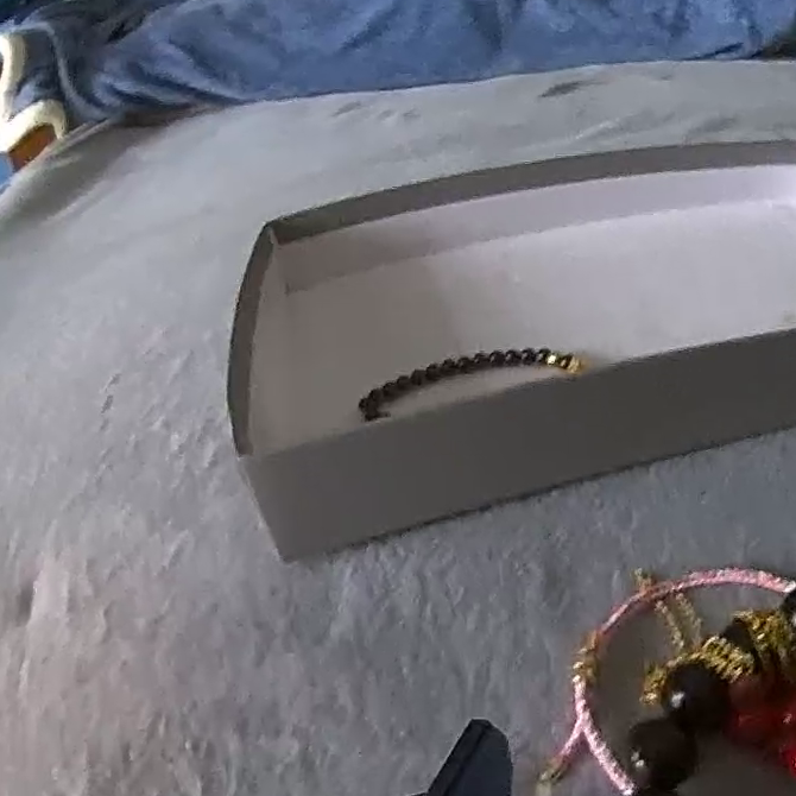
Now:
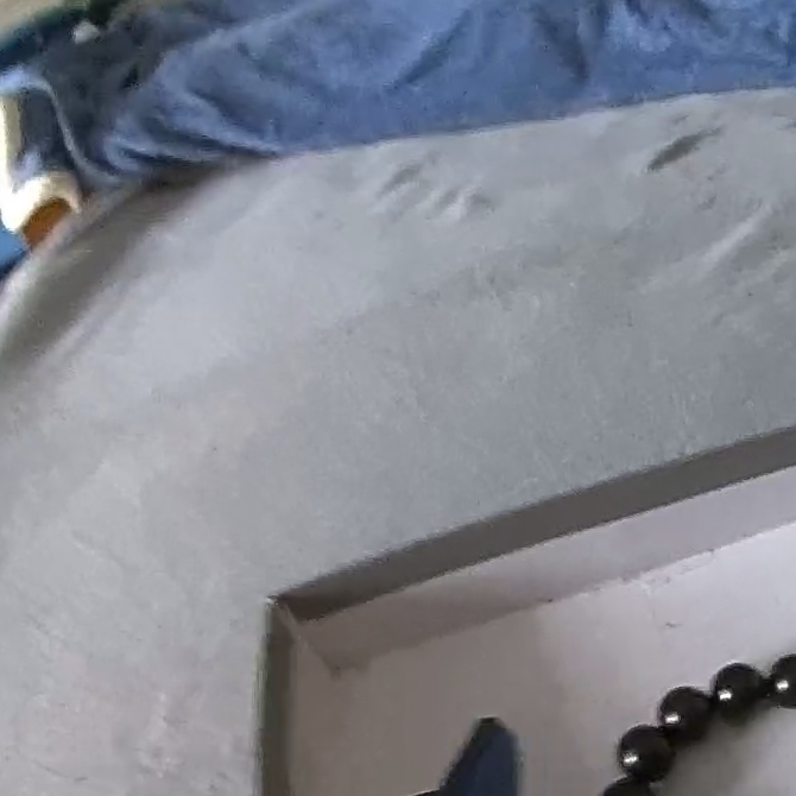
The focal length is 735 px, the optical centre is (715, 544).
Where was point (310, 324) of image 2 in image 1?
[280, 178]
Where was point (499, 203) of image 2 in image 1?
[427, 117]
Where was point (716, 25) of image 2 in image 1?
[614, 10]
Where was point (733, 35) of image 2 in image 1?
[627, 17]
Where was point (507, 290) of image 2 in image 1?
[427, 154]
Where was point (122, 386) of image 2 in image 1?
[126, 222]
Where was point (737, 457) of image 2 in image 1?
[557, 171]
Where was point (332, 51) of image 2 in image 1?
[294, 18]
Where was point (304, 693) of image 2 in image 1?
[276, 278]
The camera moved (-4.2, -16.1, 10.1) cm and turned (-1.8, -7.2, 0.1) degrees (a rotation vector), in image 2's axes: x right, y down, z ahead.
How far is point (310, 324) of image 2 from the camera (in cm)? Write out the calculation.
Match in image 1: (280, 178)
Lens distortion: too large to triangulate
Depth: about 34.8 cm
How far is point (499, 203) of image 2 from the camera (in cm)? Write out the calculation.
Match in image 1: (427, 117)
Lens distortion: too large to triangulate
Depth: about 44.8 cm
